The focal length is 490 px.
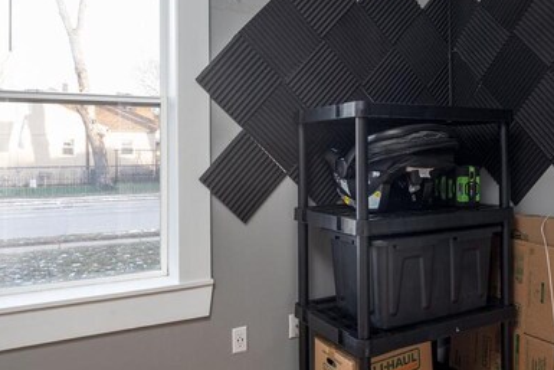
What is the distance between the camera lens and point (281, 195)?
89.1 inches

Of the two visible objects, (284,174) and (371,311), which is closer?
(371,311)

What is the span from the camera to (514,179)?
224 cm

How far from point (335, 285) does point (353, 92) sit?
911mm

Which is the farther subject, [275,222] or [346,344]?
[275,222]

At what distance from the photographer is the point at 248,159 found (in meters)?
2.19

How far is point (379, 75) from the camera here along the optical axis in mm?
2395

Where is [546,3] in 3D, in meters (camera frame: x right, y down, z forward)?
(1.19, -0.80, 1.99)

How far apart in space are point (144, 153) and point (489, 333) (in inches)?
68.5

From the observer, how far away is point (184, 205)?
6.85ft

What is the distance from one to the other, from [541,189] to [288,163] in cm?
116

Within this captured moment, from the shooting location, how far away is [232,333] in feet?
7.26

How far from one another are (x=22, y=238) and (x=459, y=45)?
7.17 ft

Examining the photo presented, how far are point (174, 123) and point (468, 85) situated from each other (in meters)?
1.49

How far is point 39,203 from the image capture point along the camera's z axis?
1998 millimetres

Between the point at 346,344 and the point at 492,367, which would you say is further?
the point at 492,367

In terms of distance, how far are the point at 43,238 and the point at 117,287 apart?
0.33m

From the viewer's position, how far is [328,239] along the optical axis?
2349 mm

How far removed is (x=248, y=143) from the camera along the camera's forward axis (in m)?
2.19

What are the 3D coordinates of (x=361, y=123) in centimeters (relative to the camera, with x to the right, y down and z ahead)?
(31, -22, 174)

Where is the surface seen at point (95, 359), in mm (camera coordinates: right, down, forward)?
(-669, 649, 2017)
